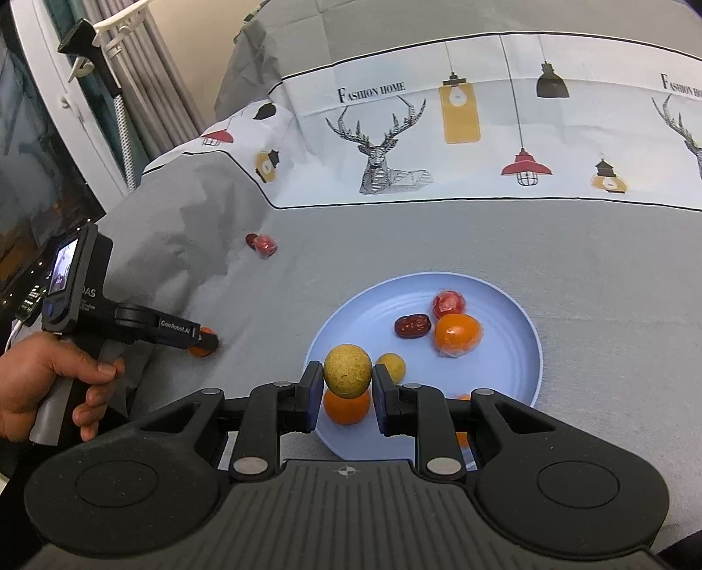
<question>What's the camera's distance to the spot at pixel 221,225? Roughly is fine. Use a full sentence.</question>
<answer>From the viewpoint of this photo, the spot at pixel 221,225 is 47 cm away.</answer>
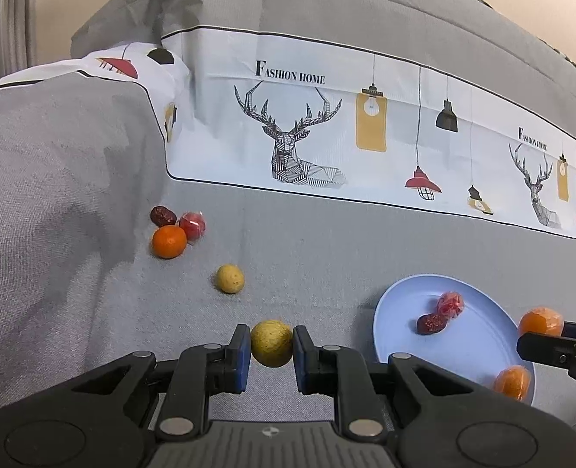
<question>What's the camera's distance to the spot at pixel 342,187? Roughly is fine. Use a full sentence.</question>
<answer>From the viewpoint of this photo, the spot at pixel 342,187 is 50 cm away.</answer>
